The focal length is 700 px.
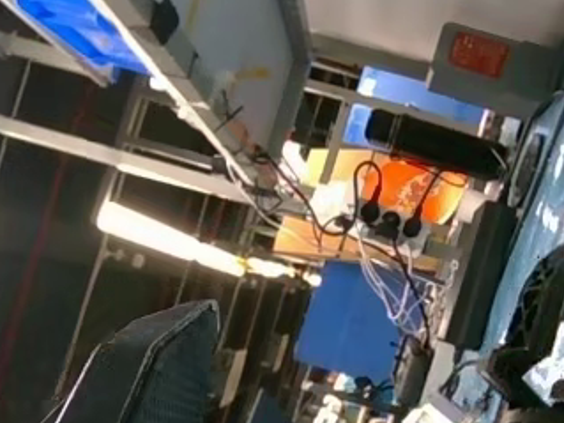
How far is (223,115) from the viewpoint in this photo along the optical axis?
830 millimetres

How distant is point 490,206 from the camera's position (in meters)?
0.89

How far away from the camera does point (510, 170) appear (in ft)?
3.33

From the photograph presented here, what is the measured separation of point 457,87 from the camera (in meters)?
0.94

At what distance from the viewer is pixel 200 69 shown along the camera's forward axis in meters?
0.73

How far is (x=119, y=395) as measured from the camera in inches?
2.85

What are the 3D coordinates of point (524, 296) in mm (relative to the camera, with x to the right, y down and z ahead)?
(130, 46, 362)

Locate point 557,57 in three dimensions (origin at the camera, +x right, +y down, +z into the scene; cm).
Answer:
(37.2, -20.7, 92.6)

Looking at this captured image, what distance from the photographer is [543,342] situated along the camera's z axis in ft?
1.14

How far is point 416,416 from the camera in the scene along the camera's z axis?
1.236ft

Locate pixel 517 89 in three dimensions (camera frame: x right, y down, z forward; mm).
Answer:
(315, -162, 923)

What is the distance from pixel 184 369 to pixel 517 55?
0.93 m

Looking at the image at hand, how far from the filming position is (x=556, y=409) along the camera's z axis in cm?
31.2
